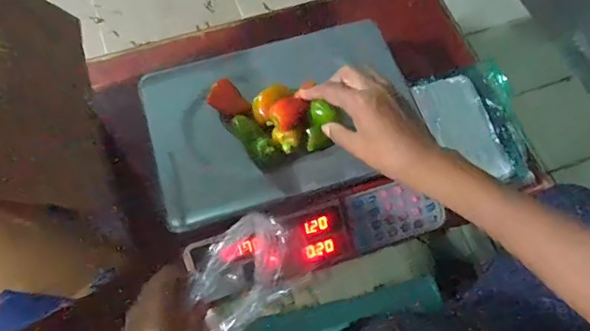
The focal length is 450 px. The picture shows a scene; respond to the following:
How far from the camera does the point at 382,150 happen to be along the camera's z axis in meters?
0.42

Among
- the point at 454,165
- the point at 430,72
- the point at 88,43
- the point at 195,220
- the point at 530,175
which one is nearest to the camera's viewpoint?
the point at 454,165

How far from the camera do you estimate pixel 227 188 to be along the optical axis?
0.55 metres

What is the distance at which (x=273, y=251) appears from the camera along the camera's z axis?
56.8cm

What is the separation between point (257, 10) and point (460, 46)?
2.496 feet

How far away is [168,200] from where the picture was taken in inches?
21.67

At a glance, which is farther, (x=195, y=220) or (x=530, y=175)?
(x=530, y=175)

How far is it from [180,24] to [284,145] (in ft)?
3.07

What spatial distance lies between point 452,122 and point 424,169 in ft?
1.08

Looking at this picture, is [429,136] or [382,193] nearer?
[429,136]

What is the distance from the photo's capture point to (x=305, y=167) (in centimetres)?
55.8

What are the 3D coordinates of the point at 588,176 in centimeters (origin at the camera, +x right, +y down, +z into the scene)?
(53.1, 2.0, 81.4)

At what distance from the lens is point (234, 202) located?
1.805 ft

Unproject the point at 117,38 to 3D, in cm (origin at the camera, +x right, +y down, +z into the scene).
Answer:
(-51.7, -37.0, 130.5)

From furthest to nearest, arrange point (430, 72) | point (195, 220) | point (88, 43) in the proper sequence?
point (88, 43) → point (430, 72) → point (195, 220)

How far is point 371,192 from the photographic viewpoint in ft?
1.88

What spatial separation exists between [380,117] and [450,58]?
0.38 meters

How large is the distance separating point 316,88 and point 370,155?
0.10 metres

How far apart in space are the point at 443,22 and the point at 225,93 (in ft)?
1.25

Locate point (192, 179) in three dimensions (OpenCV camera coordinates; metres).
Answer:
(-0.127, 0.018, 0.556)

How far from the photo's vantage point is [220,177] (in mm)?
557

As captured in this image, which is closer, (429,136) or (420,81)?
(429,136)

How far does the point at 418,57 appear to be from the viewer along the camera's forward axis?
729mm
